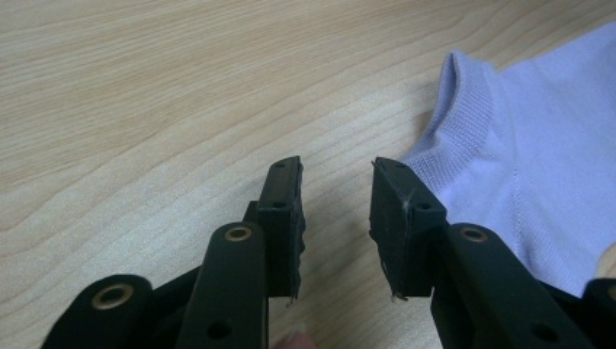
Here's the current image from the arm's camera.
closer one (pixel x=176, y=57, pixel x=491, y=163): Pixel x=491, y=163
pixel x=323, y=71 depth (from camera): 14.4 centimetres
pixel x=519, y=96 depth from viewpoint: 13.8 centimetres
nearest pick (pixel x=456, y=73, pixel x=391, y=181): Pixel x=391, y=181
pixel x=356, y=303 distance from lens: 10.2 centimetres
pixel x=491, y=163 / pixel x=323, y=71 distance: 8.0 centimetres
